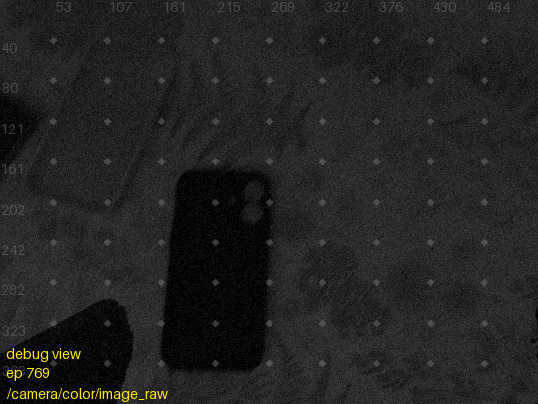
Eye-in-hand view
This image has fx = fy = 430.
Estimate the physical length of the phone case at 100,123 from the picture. 15.7 cm
